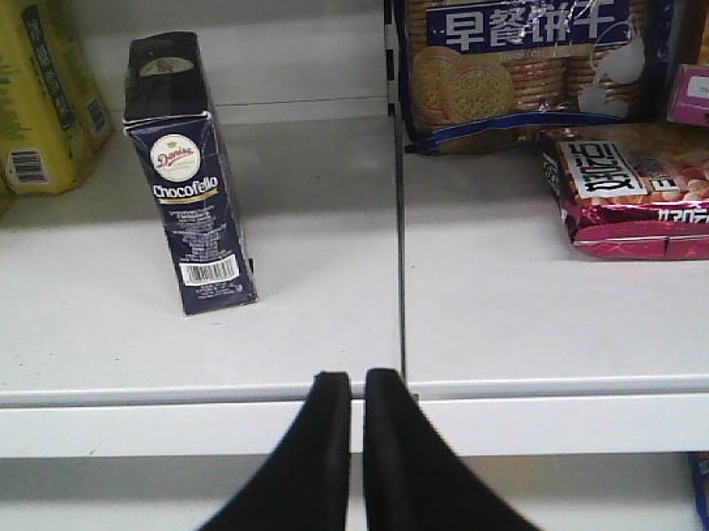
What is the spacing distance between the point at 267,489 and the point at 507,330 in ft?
0.88

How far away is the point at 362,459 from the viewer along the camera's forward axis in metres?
0.11

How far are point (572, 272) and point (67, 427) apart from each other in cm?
28.2

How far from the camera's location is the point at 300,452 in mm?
86

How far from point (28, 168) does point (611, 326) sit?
0.43 meters

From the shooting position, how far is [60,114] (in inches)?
19.58

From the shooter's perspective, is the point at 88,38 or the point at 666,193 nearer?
the point at 666,193

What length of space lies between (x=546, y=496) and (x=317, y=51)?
1.460 ft

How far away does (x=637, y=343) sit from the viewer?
0.31 m

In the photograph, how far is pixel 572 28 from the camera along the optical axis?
0.45 m

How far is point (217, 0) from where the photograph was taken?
540 millimetres

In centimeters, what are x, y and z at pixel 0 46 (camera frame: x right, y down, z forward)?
(-24.4, -15.2, 44.5)

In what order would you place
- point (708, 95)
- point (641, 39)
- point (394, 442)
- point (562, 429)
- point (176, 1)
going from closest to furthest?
point (394, 442) → point (562, 429) → point (708, 95) → point (641, 39) → point (176, 1)

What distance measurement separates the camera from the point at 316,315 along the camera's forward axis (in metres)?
0.36

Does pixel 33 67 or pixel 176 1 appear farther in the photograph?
pixel 176 1

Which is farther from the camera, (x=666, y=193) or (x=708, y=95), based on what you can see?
(x=708, y=95)

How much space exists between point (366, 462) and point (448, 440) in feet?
0.68

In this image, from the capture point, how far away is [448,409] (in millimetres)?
299

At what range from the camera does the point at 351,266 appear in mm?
399

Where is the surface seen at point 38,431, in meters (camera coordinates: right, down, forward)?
(-0.160, 0.084, 0.330)

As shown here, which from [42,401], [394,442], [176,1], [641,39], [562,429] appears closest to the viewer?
[394,442]

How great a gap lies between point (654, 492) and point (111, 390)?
1.593 ft

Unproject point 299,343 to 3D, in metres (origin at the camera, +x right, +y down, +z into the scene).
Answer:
(-0.029, 0.042, 0.346)
